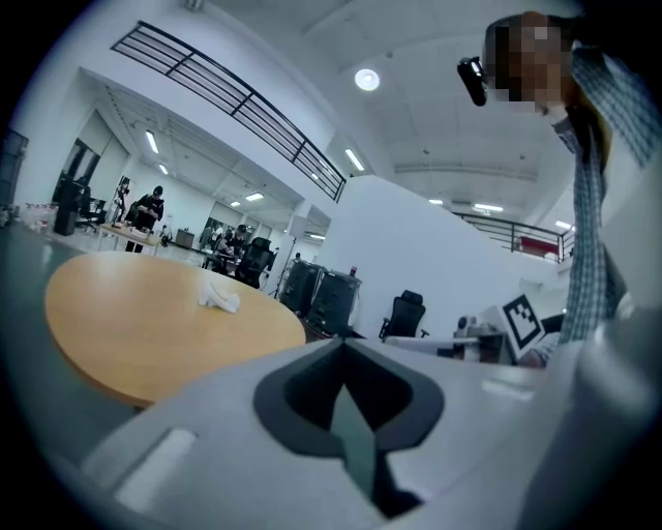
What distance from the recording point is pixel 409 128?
3799mm

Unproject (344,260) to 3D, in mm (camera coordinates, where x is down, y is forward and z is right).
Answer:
(-53, 3189, 209)

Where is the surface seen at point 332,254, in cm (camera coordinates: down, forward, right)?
(-19.6, 344.7, -4.9)

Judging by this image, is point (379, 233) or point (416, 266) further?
point (379, 233)

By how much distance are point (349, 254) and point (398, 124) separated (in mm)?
4632

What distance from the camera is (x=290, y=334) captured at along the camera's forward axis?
56.9 centimetres

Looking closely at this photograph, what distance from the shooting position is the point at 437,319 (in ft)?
6.591

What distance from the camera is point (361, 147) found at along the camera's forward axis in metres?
4.070

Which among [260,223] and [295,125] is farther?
[260,223]

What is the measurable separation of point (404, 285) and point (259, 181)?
3.777 m

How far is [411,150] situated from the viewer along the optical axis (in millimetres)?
4584

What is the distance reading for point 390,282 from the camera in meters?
2.550

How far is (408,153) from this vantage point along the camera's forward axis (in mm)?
4790

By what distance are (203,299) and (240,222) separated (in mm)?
5797

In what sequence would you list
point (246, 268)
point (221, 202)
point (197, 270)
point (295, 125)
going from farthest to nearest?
point (221, 202) → point (295, 125) → point (246, 268) → point (197, 270)

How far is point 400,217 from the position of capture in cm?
275.7

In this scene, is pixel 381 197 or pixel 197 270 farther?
pixel 381 197

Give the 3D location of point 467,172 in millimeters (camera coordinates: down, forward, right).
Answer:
(-3224, 4092, 4694)

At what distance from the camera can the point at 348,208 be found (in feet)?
11.786

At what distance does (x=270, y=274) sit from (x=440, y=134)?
6.242 m

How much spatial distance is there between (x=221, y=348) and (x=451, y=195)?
8.173m

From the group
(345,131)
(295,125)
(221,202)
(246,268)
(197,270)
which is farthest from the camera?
(221,202)

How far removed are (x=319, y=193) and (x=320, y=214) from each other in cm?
56.0
